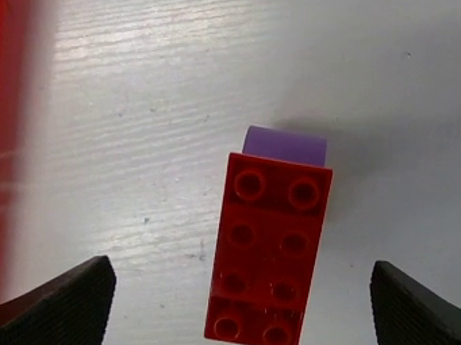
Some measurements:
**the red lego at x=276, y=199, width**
about 3.0 cm

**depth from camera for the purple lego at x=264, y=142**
about 19.5 cm

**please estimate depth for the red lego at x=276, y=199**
about 15.8 cm

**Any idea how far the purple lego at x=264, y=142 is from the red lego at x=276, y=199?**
about 4.3 cm

